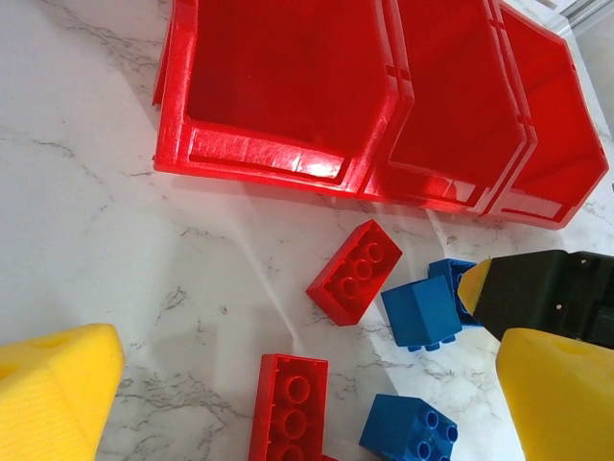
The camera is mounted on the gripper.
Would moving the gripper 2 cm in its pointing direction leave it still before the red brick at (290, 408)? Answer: yes
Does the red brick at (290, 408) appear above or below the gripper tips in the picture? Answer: below
